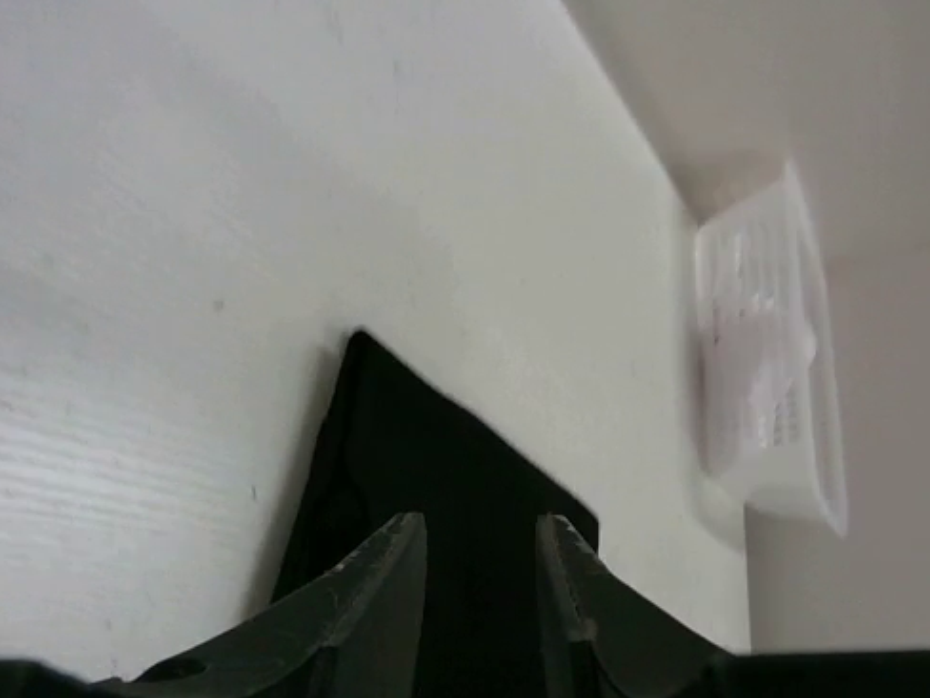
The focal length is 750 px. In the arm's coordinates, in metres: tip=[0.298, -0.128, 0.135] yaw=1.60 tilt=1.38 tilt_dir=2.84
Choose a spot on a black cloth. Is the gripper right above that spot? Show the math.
Black cloth: at (397, 449)
Spot straight below the gripper: (116, 577)
Error right in the image ≈ 0.108 m
Error up in the image ≈ 0.067 m
Image right, in the arm's axes = (cos(yaw), sin(yaw)) = (cos(1.60), sin(1.60)) = (-0.029, 1.000)
Image up, in the arm's axes = (-sin(yaw), cos(yaw)) = (-1.000, -0.029)
Move = error right * image right + error up * image up = 0.108 * (-0.029, 1.000) + 0.067 * (-1.000, -0.029) = (-0.070, 0.106) m
Goal = tip + move = (0.298, -0.128) + (-0.070, 0.106) = (0.228, -0.022) m
Distance to move = sqrt((-0.070)^2 + 0.106^2) = 0.127 m
Lined up (within 0.02 m)? 0.127 >= 0.02, so no
